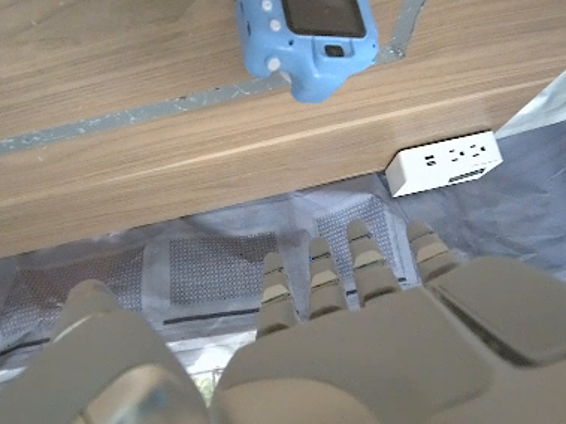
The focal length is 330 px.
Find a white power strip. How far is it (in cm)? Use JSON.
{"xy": [445, 163], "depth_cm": 46.9}
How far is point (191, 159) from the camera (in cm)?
37.5
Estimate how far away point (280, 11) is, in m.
0.182
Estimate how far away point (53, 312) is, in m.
0.476
